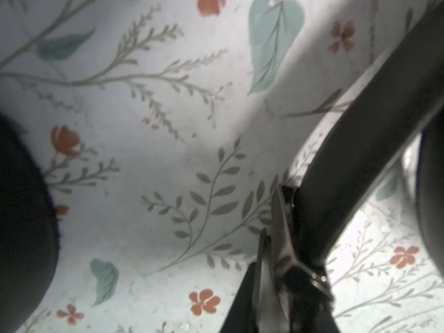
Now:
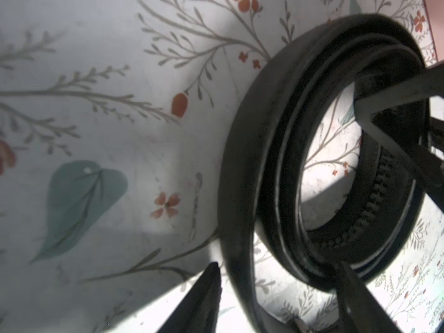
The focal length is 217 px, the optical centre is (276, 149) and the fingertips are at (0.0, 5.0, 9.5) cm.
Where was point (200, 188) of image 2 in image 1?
[376, 12]
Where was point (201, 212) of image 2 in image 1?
[379, 44]
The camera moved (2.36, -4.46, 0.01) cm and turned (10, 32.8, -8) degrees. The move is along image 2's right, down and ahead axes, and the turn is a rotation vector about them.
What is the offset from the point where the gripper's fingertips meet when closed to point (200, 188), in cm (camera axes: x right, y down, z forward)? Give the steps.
In image 1: (376, 12)
Lens distortion: small, but non-square pixels can throw off triangulation
Depth ≈ 9.3 cm
Right of the camera ≈ -3.3 cm
Down from the camera ≈ 1.5 cm
From the fingertips = (right, down, depth) − fingertips = (-3.3, 1.5, 9.3) − (0.0, 5.0, 9.5) = (-3.3, -3.5, -0.2) cm
Would closing now pinch that exact spot? no
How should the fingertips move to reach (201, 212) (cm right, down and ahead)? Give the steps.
In image 1: (379, 44)
Lens distortion: small
Without the rotation = (379, 44) rotated by (-10, -32.8, 8) degrees = (255, 101)
Shift in y = 101 − 212 = -111 px
Pixels from centre = 101 − 149 = -48 px
Depth = (focal length × move down − pixels from centre × move ahead) / shift = (217 × (-4.46) − (-48) × 0.01) / (-111) = (-967.82 − (-0.48)) / (-111) = -967.34 / (-111) = 8.7 cm
Right of the camera = (x − centre x) × depth / focal length = (201 − 276) × 8.7 / 217 = -3.0 cm
Down from the camera = (y − centre y) × depth / focal length = (212 − 149) × 8.7 / 217 = 2.5 cm
From the fingertips = (right, down, depth) − fingertips = (-3.0, 2.5, 8.7) − (0.0, 5.0, 9.5) = (-3.0, -2.5, -0.8) cm
Would closing now pinch that exact spot? no
